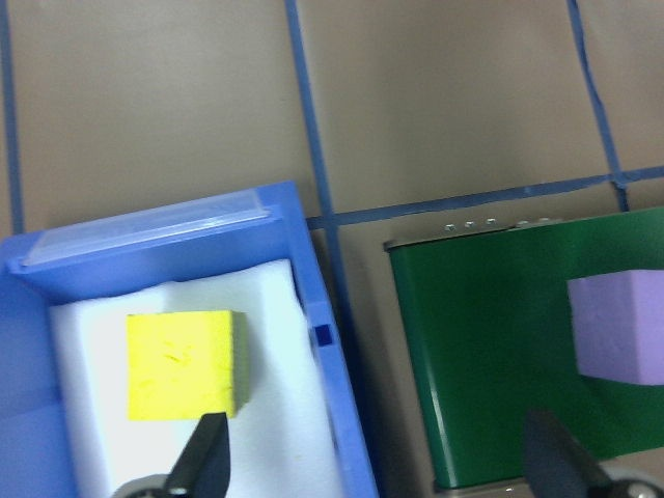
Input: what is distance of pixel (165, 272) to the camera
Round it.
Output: 33 centimeters
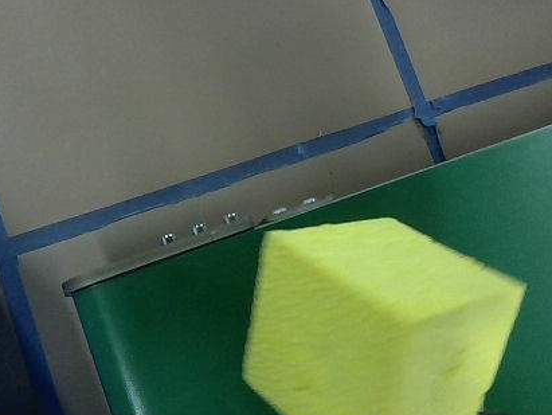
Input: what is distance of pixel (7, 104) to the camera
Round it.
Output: 32 centimeters
